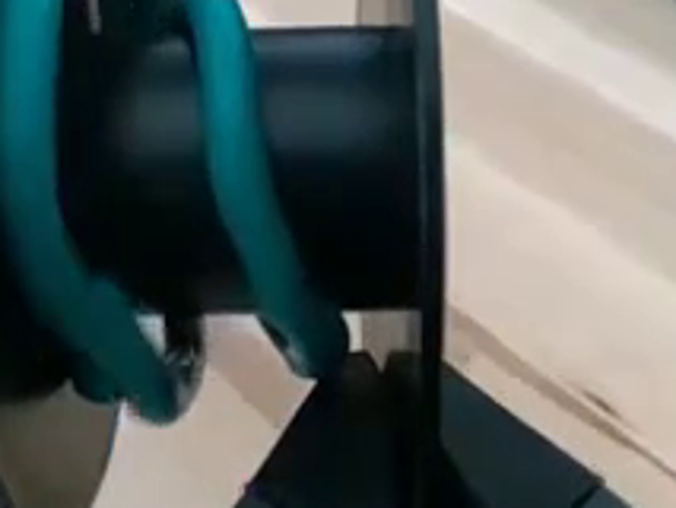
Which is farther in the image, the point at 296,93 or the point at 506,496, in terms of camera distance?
the point at 296,93

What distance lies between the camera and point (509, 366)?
0.269 meters

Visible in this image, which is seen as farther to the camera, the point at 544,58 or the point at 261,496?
the point at 544,58

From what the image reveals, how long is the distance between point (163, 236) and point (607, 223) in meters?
0.214

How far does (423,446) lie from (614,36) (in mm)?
281

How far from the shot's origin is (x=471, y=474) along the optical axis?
3.06 inches

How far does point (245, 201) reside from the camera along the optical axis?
0.314 feet

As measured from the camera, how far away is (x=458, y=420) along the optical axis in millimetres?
87

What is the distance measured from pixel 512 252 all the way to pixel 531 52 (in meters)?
0.081

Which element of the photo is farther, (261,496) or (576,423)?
(576,423)

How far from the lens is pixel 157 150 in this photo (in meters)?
0.100

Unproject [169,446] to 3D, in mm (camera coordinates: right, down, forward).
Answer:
(-43, 49, 261)

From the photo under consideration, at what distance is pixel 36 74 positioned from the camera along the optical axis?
89 millimetres

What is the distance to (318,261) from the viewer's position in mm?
103

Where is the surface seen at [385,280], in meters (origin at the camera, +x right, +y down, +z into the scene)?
(0.005, 0.003, 0.103)

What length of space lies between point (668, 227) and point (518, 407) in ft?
0.237

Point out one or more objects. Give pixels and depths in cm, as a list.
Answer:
- spool [182, 179]: 10.0 cm

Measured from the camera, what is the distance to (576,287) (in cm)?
28.3
